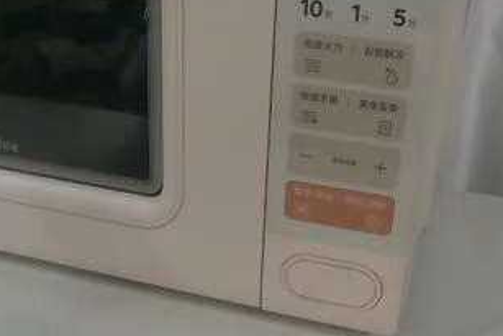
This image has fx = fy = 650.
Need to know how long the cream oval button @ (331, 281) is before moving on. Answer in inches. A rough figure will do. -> approximately 2 inches
